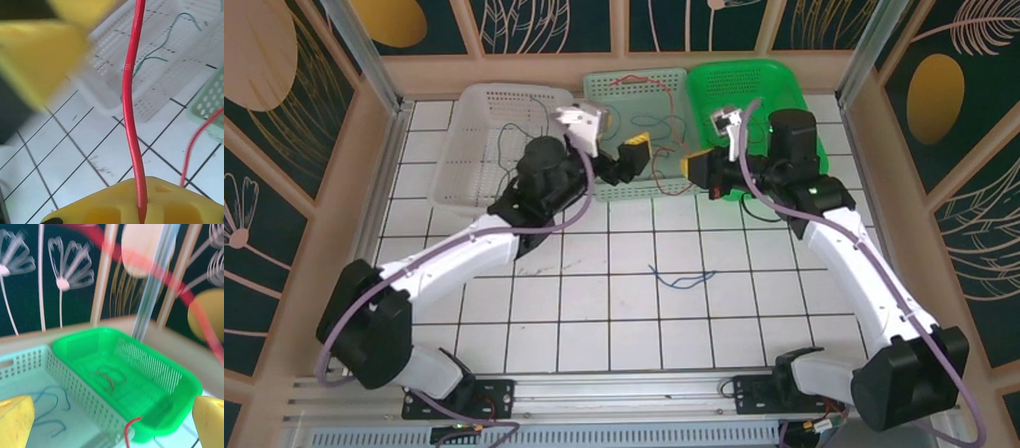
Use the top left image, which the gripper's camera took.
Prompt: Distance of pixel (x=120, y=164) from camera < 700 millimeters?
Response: yes

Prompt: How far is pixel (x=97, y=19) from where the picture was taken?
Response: around 193 millimeters

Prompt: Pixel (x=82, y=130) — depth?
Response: around 578 millimeters

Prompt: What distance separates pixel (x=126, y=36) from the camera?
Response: around 639 millimeters

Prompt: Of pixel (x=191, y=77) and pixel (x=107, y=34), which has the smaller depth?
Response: pixel (x=191, y=77)

